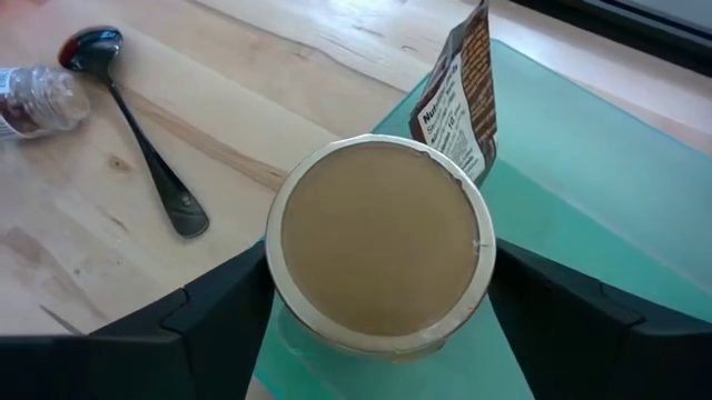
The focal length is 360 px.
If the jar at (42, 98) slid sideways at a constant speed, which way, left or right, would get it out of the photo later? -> right
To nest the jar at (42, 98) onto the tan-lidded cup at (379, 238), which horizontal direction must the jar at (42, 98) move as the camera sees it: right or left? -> right
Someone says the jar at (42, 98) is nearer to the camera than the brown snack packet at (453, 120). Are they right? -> no
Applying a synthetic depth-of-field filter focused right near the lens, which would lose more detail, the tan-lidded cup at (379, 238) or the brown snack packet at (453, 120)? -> the brown snack packet
